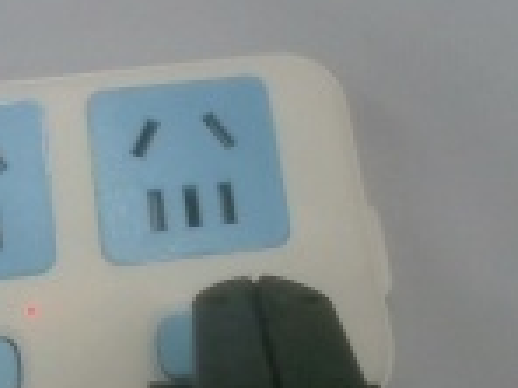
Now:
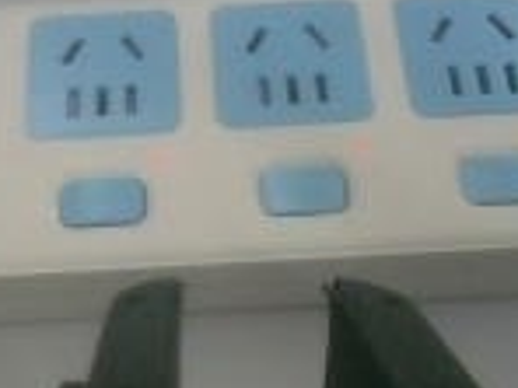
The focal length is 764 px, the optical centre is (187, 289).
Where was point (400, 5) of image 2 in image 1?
[97, 105]
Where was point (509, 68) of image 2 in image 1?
[224, 189]
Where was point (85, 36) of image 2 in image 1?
out of view
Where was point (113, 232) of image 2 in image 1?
out of view
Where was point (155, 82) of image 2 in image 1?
out of view
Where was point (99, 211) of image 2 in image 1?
out of view
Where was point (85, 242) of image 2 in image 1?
out of view
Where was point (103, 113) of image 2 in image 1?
out of view
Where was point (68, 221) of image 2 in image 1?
out of view
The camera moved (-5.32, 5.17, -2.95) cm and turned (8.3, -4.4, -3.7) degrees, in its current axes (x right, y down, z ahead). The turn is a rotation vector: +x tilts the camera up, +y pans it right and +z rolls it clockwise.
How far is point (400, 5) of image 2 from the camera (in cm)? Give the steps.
In image 1: (97, 105)
Lens distortion: small
With the camera's turn undone = (97, 105) rotated by (-8.3, 4.4, 3.7) degrees = (166, 216)
Disparity in x = 166 - 400 = -234 px
Pixels from centre = 166 - 187 = -21 px
Depth = (focal length * move right - pixels from centre * move ahead) / disparity = (764 * (-5.32) - (-21) * (-2.95)) / (-234) = (-4064.48 - 61.95) / (-234) = -4126.43 / (-234) = 17.6 cm
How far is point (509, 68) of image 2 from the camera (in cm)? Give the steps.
In image 1: (224, 189)
Lens distortion: small
With the camera's turn undone = (224, 189) rotated by (-8.3, 4.4, 3.7) degrees = (285, 304)
Disparity in y = 304 - 68 = 236 px
Pixels from centre = 304 - 289 = 15 px
Depth = (focal length * move down - pixels from centre * move ahead) / disparity = (764 * 5.17 - 15 * (-2.95)) / 236 = (3949.88 - (-44.25)) / 236 = 3994.13 / 236 = 16.9 cm
